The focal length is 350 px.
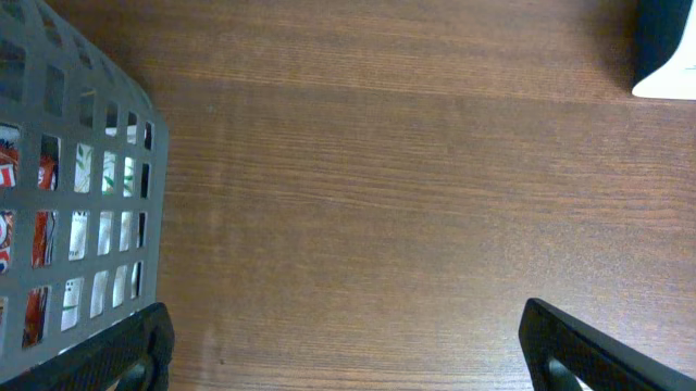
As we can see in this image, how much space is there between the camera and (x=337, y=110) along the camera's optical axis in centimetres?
31.8

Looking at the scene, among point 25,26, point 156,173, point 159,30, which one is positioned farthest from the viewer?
point 159,30

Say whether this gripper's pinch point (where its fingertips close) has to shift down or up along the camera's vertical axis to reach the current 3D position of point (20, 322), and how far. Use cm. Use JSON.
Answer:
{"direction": "down", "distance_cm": 1.9}

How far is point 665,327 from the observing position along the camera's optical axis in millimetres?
296

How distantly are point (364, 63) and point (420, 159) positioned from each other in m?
0.101

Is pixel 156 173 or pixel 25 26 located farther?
pixel 156 173

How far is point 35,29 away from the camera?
0.162m

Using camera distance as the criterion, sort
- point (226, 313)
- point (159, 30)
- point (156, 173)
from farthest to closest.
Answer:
1. point (159, 30)
2. point (226, 313)
3. point (156, 173)

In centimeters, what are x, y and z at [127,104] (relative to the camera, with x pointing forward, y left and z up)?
(23.4, 14.8, 6.1)

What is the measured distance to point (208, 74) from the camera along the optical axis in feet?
1.062

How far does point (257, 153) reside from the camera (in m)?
0.317

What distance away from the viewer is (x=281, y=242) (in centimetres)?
31.1

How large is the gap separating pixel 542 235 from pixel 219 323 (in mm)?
292

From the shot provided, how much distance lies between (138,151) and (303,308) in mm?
179

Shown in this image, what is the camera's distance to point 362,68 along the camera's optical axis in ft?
1.050

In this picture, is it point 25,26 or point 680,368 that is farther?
point 680,368

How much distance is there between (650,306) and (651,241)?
0.182 ft

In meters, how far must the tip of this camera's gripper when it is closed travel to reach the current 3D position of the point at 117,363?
0.053

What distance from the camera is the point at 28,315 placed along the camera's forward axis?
157 mm

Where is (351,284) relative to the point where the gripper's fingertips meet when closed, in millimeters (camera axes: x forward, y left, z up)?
(212, -3, -42)

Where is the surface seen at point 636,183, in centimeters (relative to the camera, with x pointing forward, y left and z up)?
(30.5, -25.1, 1.2)

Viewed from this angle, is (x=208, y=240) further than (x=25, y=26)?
Yes

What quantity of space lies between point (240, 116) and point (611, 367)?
31.3 cm

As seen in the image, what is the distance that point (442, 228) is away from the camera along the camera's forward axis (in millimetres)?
308

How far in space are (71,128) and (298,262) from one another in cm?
18.8

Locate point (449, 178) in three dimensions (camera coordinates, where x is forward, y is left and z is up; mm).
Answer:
(311, -88, 16)

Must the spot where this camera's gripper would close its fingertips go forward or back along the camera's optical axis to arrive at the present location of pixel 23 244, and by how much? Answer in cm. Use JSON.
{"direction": "forward", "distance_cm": 5.2}
